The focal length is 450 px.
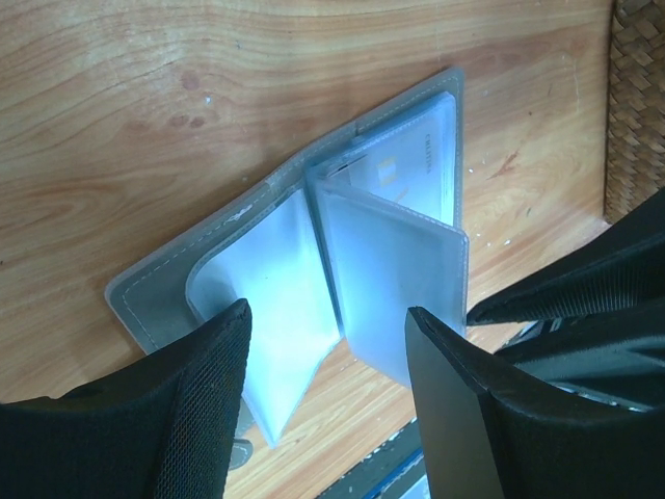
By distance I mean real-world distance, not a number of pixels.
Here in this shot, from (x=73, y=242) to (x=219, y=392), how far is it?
0.190ft

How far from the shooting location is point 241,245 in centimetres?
15.0

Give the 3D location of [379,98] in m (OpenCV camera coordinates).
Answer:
(0.018, -0.057, 0.169)

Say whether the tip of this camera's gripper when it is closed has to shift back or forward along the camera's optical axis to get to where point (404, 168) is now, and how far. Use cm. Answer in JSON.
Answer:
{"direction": "forward", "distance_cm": 2.9}

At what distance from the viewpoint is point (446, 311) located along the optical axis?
0.479 ft

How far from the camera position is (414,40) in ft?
0.548

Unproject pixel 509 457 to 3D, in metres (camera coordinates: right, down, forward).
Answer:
(0.025, 0.030, 0.064)

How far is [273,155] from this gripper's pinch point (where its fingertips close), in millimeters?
55

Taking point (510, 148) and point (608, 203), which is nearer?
point (510, 148)

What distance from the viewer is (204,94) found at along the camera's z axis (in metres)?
0.125

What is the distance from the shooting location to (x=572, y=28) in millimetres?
236

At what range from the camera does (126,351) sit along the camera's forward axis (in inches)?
5.80

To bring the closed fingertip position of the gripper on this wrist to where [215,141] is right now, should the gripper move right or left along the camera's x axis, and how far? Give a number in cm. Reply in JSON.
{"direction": "left", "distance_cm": 3.4}

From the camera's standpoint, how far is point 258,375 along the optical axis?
0.587 feet

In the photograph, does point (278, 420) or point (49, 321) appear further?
point (278, 420)

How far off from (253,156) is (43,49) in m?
0.062

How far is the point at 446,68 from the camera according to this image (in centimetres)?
18.6

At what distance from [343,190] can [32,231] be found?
91 millimetres

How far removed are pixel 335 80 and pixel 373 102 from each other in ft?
0.073

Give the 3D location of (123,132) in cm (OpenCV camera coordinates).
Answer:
(-5.4, -3.0, 11.6)

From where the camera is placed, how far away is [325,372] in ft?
0.773

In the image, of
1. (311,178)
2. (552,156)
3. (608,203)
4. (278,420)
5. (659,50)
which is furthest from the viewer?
(608,203)

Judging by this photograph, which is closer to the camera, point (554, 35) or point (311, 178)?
point (311, 178)

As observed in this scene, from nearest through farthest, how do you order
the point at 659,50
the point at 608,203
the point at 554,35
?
the point at 554,35, the point at 659,50, the point at 608,203

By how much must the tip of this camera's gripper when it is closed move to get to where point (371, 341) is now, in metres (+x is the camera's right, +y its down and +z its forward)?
(0.018, 0.019, 0.041)

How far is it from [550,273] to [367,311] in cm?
7.1

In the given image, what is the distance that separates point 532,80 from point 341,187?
5.73 inches
